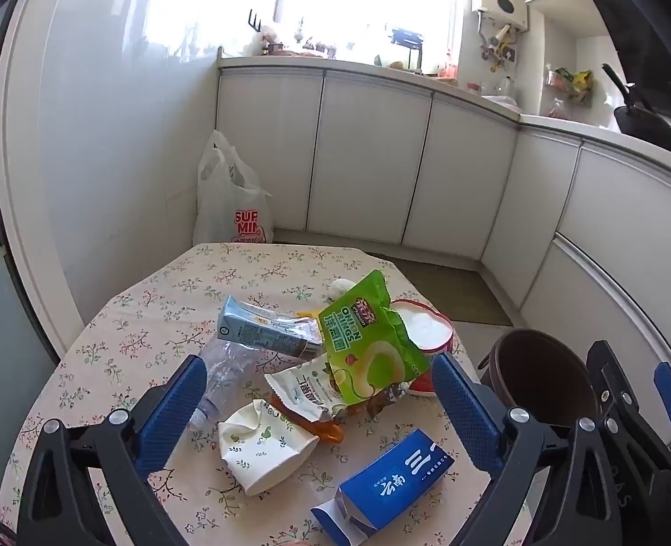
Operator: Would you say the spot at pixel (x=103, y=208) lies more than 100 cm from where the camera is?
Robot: No.
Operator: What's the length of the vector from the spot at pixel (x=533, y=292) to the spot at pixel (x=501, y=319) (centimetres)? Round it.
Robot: It's about 20 cm.
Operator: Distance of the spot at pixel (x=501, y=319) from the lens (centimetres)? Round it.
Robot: 95 cm.
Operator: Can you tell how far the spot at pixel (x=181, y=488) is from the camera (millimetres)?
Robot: Around 175 mm.
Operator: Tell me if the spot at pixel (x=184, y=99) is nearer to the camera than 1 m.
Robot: Yes.
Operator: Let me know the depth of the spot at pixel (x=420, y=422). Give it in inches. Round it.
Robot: Around 11 in.
